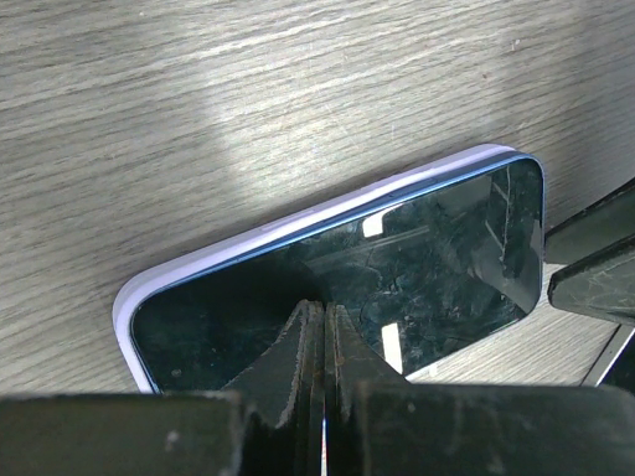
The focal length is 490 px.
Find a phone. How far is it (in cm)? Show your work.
Location: (428, 253)
Endpoints: (134, 377), (542, 222)
Apparent size = √((542 - 134)² + (377 - 222)²) = 436 px
Physical size ≈ 15.1 cm
Depth = focal length · physical size / apparent size = 490 · 15.1 / 436 = 17.0 cm
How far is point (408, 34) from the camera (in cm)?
15.2
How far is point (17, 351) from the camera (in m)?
0.13
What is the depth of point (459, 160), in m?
0.17
